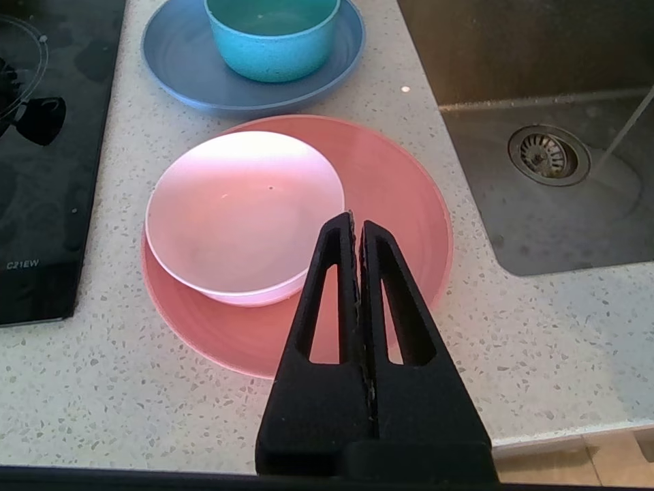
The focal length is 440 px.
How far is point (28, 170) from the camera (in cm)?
36.2
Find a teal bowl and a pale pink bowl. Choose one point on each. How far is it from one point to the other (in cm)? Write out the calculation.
Teal bowl: pixel (269, 45), depth ≈ 36.0 cm
Pale pink bowl: pixel (248, 195), depth ≈ 32.8 cm
Difference in the image plane ≈ 12.7 cm
Depth difference = 36.0 - 32.8 = 3.2 cm
Straight-line distance = √(difference in the image plane² + depth difference²) = √(12.7² + 3.2²) = 13.1 cm
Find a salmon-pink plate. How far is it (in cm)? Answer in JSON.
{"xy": [236, 335], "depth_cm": 28.3}
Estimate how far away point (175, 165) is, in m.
0.302
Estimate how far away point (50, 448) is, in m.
0.264
